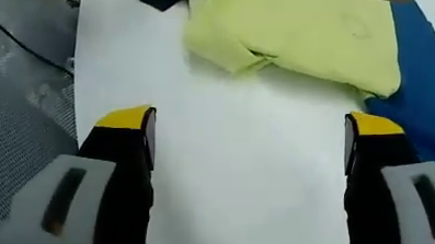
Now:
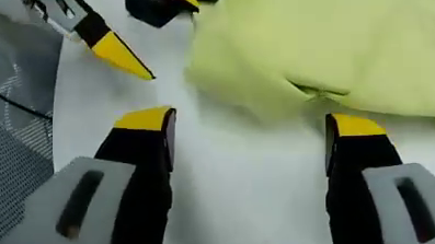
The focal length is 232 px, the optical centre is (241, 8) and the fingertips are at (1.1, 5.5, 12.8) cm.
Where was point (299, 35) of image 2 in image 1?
[257, 21]
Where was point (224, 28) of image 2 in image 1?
[209, 14]
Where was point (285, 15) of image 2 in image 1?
[251, 8]
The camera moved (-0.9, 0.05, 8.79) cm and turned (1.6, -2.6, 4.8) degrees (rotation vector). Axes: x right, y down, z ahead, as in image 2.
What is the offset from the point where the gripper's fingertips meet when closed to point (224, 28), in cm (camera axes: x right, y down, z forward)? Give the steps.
Same point in image 1: (209, 14)
Lens distortion: small
With the camera's turn undone = (209, 14) rotated by (-1.6, 2.6, -4.8) degrees = (221, 23)
Shift in y = 23 - 28 = -5 px, too small to triangulate
Estimated depth ≈ 13.6 cm
Right of the camera = (x - centre x) × depth / focal length = (224 - 241) × 13.6 / 232 = -1.0 cm
Down from the camera = (y - centre y) × depth / focal length = (28 - 8) × 13.6 / 232 = 1.2 cm
From the fingertips = (right, down, depth) - fingertips = (-1.0, 1.2, 13.6) - (1.1, 5.5, 12.8) = (-2.1, -4.3, 0.8) cm
Between the fingers? no
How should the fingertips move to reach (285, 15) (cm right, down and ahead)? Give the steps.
Same point in image 1: (251, 8)
Lens distortion: too large to triangulate
Estimated depth ≈ 14.8 cm
Right of the camera = (x - centre x) × depth / focal length = (285 - 241) × 14.8 / 232 = 2.8 cm
Down from the camera = (y - centre y) × depth / focal length = (15 - 8) × 14.8 / 232 = 0.4 cm
From the fingertips = (right, down, depth) - fingertips = (2.8, 0.4, 14.8) - (1.1, 5.5, 12.8) = (1.7, -5.1, 2.0) cm
Between the fingers? no
